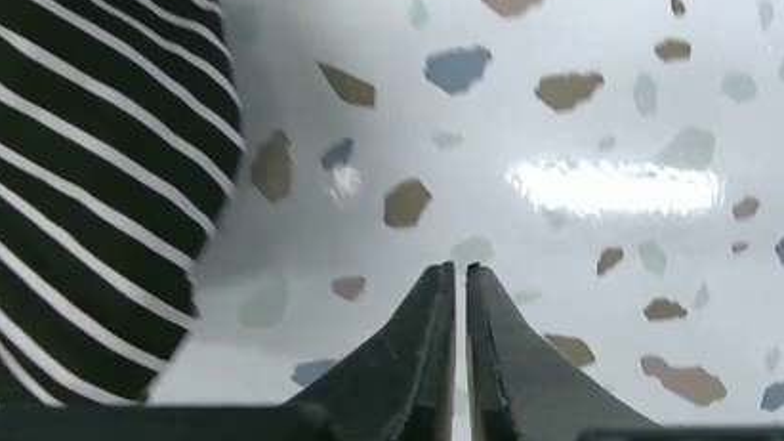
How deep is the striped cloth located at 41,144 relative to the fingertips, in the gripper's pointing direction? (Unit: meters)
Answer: 0.020 meters
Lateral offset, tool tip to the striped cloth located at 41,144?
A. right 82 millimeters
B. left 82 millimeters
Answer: B. left 82 millimeters
